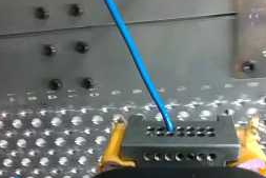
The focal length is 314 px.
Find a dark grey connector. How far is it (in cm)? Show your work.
Location: (176, 137)
Edges: (122, 140), (238, 141)
Span in the image = √((238 - 122)² + (141 - 140)²) = 116 px
Actual span ≈ 4.4 cm
Distance from the camera = focal length × actual span / span in the image = 314 × 4.4 / 116 = 11.9 cm
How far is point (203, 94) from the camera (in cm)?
27.2
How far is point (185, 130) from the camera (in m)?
0.125
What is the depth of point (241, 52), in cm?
25.3
